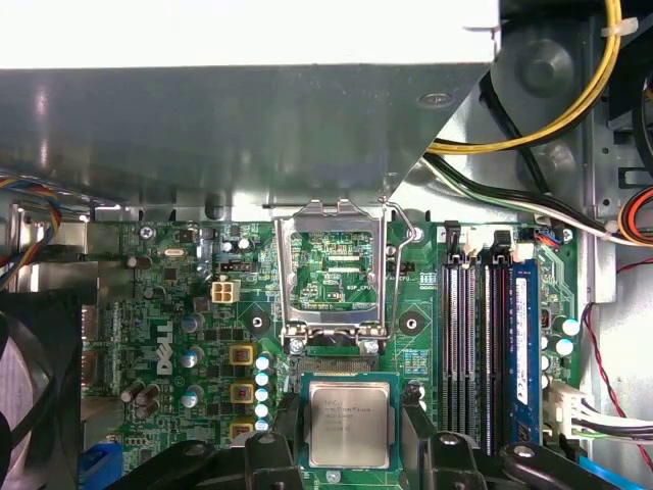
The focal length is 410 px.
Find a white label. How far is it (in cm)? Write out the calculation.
Location: (522, 285)
Endpoints: (521, 278), (522, 402)
Size in pixels = sqrt((522 - 521)^2 + (402 - 278)^2) = 124 px
Actual size: about 5.3 cm
Depth = focal length * actual size / size in pixels = 410 * 5.3 / 124 = 17.5 cm
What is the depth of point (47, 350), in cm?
13.9
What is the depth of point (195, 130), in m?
0.09
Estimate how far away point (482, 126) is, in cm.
20.9
